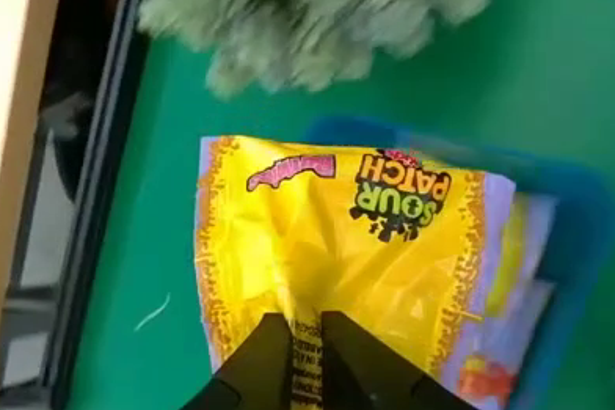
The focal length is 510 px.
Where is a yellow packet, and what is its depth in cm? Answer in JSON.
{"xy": [353, 231], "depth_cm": 10.6}
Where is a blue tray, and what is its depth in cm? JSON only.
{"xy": [587, 219], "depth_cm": 23.0}
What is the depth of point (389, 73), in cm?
27.8
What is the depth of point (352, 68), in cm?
20.8
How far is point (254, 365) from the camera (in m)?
0.080
